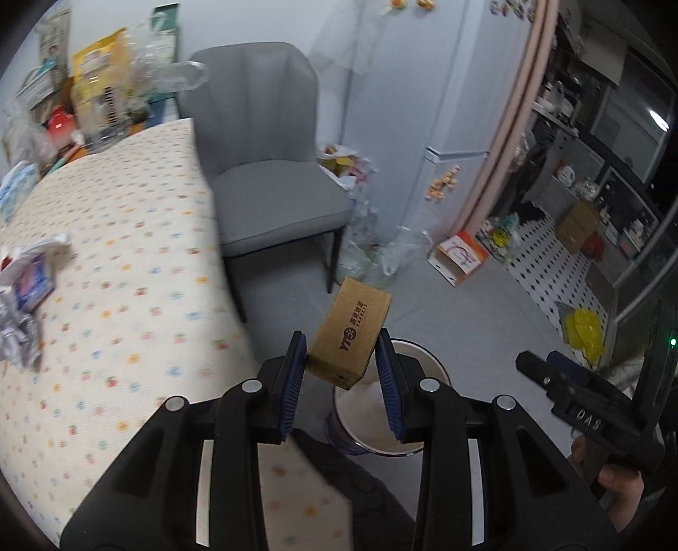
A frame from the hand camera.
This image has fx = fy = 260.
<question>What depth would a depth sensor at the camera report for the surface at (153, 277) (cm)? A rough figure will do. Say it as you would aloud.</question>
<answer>Seventeen centimetres</answer>
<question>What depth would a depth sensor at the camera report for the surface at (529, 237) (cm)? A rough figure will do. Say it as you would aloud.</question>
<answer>One hundred sixty-five centimetres</answer>
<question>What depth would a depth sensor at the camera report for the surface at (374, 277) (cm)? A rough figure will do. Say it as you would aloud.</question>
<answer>One hundred three centimetres</answer>
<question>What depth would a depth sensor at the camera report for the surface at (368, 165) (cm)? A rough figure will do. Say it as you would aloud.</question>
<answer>One hundred eight centimetres</answer>
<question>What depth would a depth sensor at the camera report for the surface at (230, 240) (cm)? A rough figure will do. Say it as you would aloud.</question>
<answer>Sixty-two centimetres</answer>
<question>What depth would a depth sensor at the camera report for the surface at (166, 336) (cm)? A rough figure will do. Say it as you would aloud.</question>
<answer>Fourteen centimetres</answer>
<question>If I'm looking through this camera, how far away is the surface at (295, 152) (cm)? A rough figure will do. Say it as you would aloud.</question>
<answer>Eighty-eight centimetres</answer>
